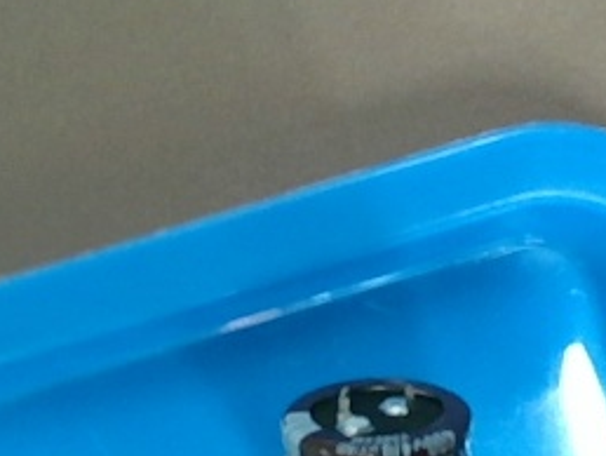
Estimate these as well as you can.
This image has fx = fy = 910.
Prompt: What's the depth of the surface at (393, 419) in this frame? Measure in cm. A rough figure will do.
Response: ~15 cm.

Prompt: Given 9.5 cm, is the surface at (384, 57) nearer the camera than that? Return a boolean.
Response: False

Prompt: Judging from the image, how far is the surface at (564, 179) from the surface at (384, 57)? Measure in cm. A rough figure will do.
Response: ~5 cm.

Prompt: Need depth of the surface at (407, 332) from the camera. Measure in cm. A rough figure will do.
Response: ~19 cm.

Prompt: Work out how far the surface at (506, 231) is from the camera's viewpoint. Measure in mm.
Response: ~172 mm.

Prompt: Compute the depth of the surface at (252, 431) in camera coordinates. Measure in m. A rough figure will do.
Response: ~0.20 m.

